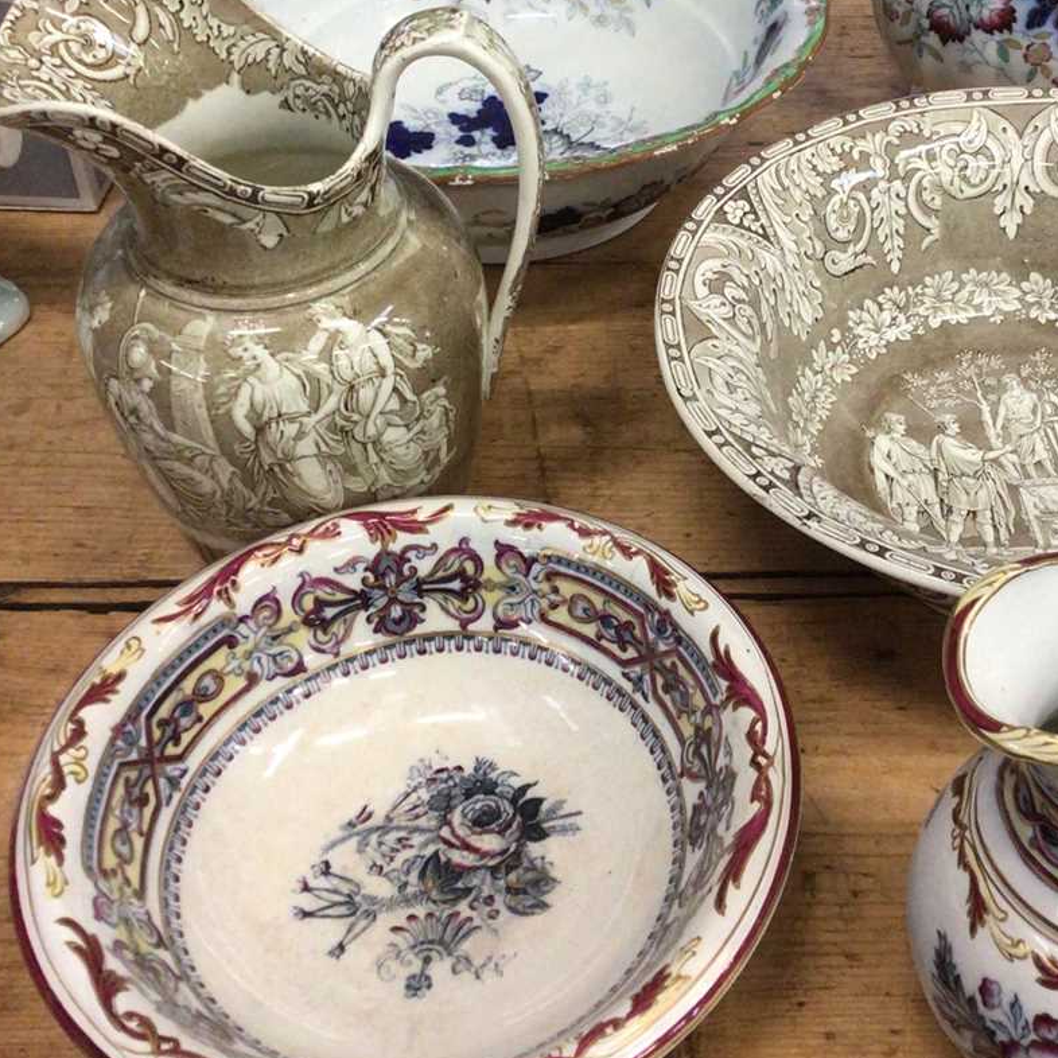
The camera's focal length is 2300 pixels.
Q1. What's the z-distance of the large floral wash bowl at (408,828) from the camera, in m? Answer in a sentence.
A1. The distance between the lens and the large floral wash bowl at (408,828) is 0.986 m.

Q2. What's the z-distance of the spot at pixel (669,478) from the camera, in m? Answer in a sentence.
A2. The distance between the lens and the spot at pixel (669,478) is 1.176 m.

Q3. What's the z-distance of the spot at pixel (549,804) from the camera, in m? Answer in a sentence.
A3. The distance between the lens and the spot at pixel (549,804) is 0.989 m.

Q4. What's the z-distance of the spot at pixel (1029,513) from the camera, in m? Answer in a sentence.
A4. The distance between the lens and the spot at pixel (1029,513) is 1.119 m.

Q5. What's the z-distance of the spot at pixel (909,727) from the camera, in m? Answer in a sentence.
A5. The distance between the lens and the spot at pixel (909,727) is 1.050 m.

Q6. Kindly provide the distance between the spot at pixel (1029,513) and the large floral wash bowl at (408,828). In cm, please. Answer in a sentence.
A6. The 3D distance between the spot at pixel (1029,513) and the large floral wash bowl at (408,828) comes to 33.7 cm.

